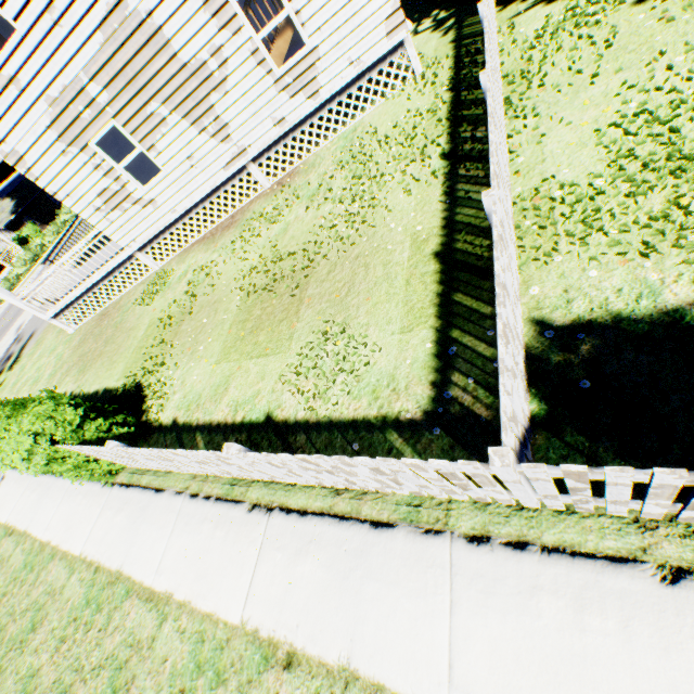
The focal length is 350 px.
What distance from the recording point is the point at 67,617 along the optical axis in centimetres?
517

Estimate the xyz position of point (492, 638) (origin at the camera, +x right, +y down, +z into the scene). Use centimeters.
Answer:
(109, 217, 259)

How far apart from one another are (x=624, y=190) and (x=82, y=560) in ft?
30.8

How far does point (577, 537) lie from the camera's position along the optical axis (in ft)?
8.60

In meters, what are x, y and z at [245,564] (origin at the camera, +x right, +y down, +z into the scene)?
(-1.18, 2.53, 4.04)

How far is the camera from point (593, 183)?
14.2ft

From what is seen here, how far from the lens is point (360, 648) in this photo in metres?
3.00

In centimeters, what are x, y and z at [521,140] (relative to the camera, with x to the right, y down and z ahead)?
(274, -326, 547)

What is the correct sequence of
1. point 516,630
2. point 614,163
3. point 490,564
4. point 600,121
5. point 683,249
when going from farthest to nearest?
point 600,121, point 614,163, point 683,249, point 490,564, point 516,630

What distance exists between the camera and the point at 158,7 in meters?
7.35

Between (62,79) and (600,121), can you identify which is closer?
(600,121)

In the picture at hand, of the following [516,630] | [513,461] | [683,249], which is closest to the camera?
[513,461]

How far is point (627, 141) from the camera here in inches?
172

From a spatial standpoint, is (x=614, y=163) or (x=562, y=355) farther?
(x=614, y=163)

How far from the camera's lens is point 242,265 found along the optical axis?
8594 mm

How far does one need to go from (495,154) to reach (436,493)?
356cm

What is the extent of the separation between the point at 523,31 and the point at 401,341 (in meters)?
7.52

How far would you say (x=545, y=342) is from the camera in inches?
142

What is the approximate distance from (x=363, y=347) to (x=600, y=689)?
376cm

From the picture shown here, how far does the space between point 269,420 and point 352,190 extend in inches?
207

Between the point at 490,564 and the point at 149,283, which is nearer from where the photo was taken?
the point at 490,564

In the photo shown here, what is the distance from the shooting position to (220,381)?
6.45 metres

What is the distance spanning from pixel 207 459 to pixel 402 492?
2.16 metres
